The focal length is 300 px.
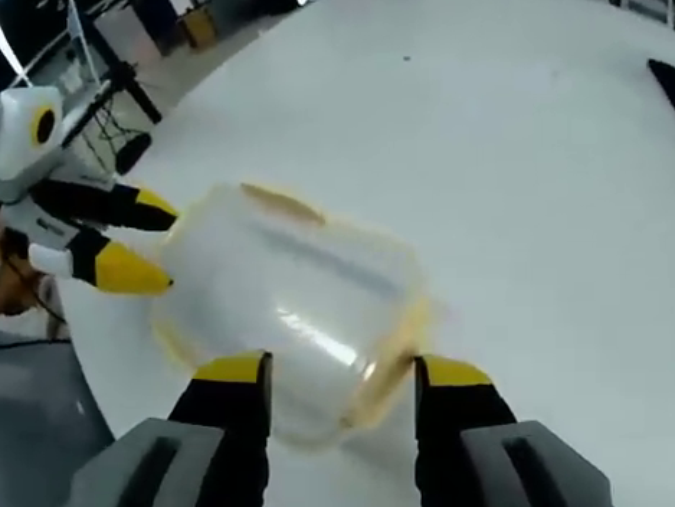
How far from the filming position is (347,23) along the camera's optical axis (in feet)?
1.643

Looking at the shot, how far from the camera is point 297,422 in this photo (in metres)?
0.182

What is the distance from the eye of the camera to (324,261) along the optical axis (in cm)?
22.3

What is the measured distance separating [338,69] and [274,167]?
20.4 centimetres

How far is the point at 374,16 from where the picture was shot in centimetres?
48.7

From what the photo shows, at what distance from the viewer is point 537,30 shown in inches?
12.53

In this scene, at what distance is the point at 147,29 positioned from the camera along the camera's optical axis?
335.0 cm

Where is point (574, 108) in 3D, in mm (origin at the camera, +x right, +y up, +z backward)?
(257, 147, -226)

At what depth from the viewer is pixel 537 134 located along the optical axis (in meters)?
0.227

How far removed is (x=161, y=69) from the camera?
3.599 meters

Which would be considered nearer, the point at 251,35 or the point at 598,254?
the point at 598,254

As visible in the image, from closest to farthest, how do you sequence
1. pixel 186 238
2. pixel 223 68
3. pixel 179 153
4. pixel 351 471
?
pixel 351 471 < pixel 186 238 < pixel 179 153 < pixel 223 68

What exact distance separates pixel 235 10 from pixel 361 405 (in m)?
5.325

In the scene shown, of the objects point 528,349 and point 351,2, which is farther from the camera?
point 351,2

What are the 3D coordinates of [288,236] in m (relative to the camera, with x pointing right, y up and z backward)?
(-0.041, 0.013, -0.252)

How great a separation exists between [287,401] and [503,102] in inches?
13.30

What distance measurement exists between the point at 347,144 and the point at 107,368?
362 millimetres

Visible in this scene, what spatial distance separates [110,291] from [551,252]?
0.937 ft

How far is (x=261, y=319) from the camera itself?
216 millimetres

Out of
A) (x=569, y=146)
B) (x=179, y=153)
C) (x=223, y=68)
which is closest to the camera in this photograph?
(x=569, y=146)

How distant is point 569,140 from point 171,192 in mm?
468

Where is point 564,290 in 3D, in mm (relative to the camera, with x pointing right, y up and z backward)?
(152, -29, -163)

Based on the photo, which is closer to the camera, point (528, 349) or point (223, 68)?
point (528, 349)
